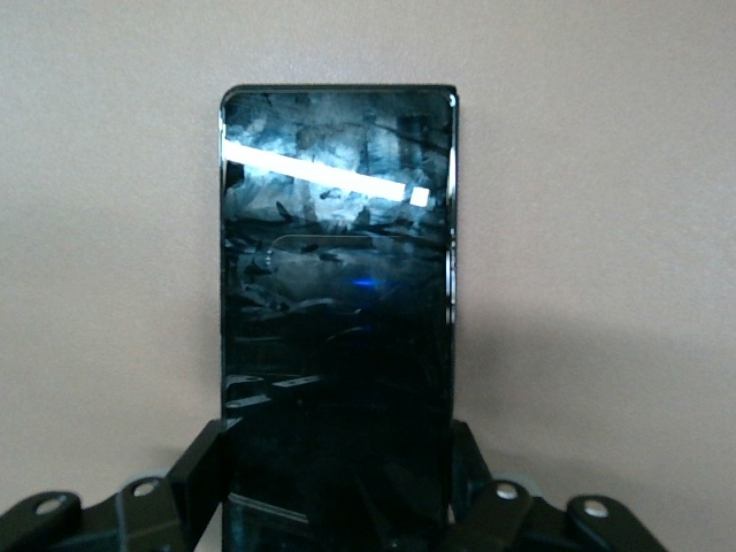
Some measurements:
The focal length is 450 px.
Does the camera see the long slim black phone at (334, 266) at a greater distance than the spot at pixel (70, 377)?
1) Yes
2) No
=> 2) No
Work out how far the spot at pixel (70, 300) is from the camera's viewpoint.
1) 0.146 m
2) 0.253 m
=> 1) 0.146 m
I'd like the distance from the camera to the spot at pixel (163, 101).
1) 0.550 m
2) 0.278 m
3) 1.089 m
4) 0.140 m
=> 4) 0.140 m
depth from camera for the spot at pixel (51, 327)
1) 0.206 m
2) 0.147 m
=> 2) 0.147 m
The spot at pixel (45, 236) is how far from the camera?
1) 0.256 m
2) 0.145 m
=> 2) 0.145 m
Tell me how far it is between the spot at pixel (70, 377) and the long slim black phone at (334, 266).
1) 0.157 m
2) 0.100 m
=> 2) 0.100 m
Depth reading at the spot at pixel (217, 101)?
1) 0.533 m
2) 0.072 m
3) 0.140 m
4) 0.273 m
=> 3) 0.140 m
